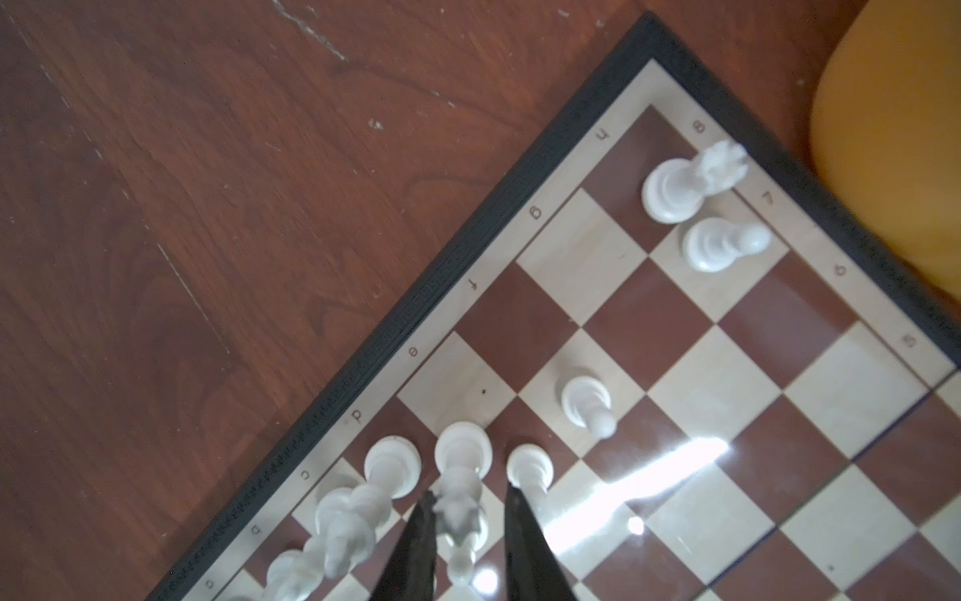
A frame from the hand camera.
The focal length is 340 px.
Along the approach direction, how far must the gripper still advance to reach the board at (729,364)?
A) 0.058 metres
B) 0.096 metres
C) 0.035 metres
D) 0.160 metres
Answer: C) 0.035 metres
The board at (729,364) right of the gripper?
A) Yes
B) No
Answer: A) Yes
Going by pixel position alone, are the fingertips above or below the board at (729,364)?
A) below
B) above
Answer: A) below
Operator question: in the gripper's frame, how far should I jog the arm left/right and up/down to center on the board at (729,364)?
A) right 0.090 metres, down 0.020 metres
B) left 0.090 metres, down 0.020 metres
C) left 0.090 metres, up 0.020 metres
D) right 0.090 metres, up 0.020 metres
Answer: D) right 0.090 metres, up 0.020 metres
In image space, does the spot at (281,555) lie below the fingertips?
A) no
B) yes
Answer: B) yes
